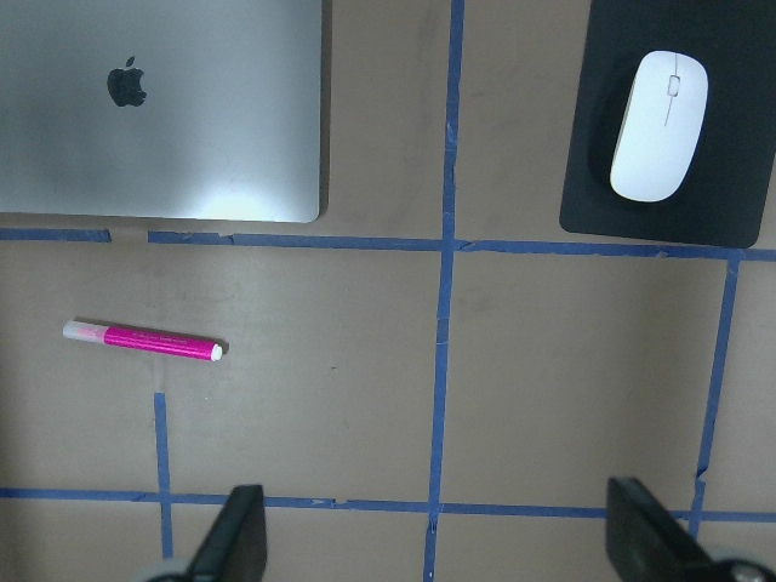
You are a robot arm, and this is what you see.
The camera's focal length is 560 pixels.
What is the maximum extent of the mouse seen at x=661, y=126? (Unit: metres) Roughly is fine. 0.11 metres
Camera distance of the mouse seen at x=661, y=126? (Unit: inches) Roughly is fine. 17 inches
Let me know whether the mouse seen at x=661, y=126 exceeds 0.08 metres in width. No
